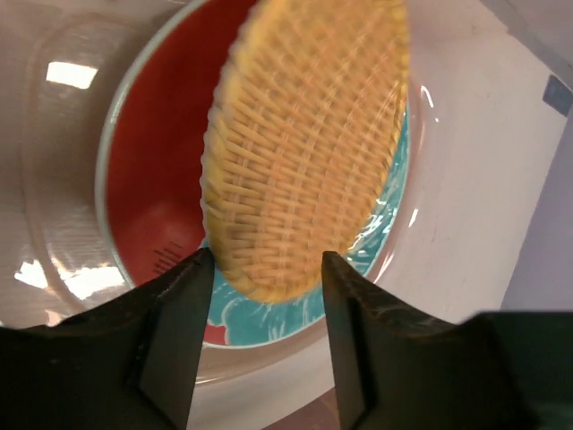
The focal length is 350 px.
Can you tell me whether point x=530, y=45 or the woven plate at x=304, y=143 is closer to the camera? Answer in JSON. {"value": "woven plate at x=304, y=143"}
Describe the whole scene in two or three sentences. A tan, woven oval item rests over a round dish coloured red and teal, which sits in a larger pale, shiny container or basin. Two dark gripper fingers reach in from the bottom of the view, near the lower end of the woven item. Bright reflections show on the glossy surface at the left.
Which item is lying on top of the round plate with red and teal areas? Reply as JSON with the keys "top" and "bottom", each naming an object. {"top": "tan woven oval item", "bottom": "red and teal round plate"}
